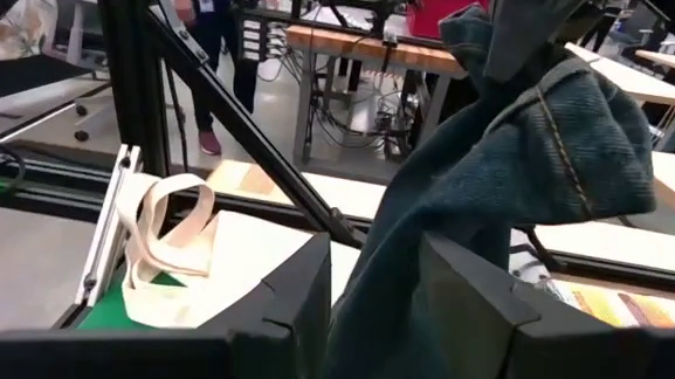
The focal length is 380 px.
Give the depth of pixel 52,344 relative to the camera. [centimetres] Round it.
3 cm
Pixel 583,276 and pixel 143,284: which of them is farther from the lens?
pixel 583,276
Less than 100 cm between the lens and pixel 101,186?
yes
Tell me the distance between the camera and pixel 245,81. [centimetres] Round it.
201 cm
